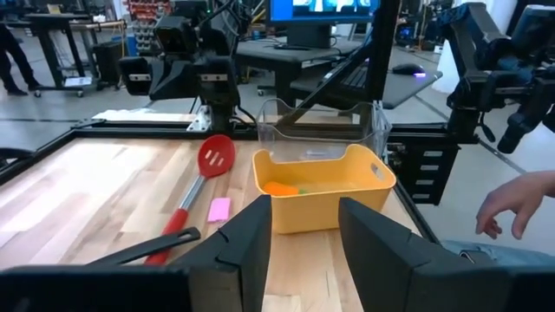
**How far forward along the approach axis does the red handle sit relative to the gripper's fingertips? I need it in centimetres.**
30.3

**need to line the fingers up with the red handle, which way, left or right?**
left

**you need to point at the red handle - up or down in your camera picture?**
down

